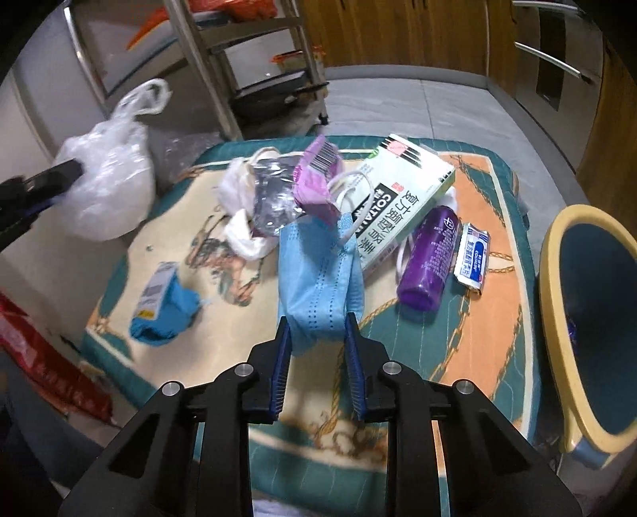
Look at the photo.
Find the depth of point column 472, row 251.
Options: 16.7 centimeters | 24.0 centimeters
16.7 centimeters
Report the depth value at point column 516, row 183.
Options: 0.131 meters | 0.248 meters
0.248 meters
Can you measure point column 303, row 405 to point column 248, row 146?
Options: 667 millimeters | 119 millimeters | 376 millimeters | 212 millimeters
376 millimeters
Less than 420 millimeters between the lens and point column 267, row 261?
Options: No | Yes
Yes
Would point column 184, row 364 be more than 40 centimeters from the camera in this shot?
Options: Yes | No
No
